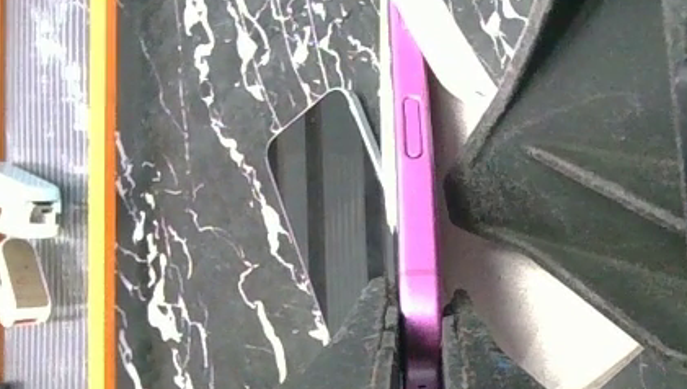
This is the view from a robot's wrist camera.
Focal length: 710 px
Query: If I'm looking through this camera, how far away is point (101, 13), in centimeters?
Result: 50.4 cm
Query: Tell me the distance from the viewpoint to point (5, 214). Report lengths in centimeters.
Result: 54.6 cm
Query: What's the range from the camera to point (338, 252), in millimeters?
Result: 372 mm
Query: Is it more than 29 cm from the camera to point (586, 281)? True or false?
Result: false
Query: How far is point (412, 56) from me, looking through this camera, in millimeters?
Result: 159 mm
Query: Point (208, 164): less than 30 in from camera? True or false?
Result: true
